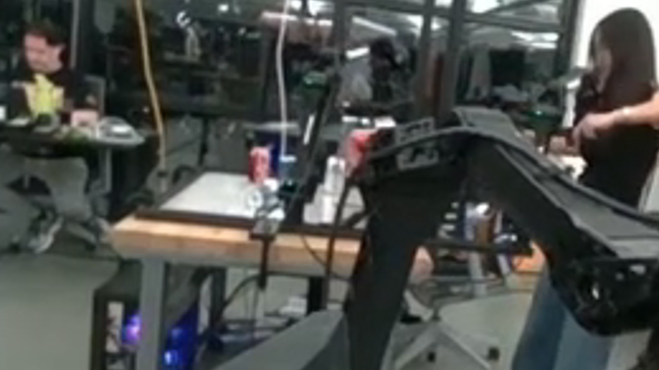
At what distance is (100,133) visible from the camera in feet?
12.49

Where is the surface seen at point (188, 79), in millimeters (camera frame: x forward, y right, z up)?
(4070, -629, 491)

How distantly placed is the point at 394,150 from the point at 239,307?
8.191 feet

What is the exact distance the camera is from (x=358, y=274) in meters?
0.69

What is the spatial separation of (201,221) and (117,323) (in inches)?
25.78

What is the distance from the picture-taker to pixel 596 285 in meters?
0.44

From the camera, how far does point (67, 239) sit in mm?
4188

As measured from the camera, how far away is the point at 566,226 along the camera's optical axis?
476 mm

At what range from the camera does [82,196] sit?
160.46 inches

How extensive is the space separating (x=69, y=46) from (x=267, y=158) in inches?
73.61

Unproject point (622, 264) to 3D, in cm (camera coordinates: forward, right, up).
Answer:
(43.0, 16.0, -4.4)

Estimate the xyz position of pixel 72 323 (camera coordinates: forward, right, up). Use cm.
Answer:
(357.4, -100.8, -56.1)

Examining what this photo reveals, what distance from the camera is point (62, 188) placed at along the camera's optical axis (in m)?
4.09

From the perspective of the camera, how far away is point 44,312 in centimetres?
366.4

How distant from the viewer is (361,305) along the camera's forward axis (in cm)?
69.2
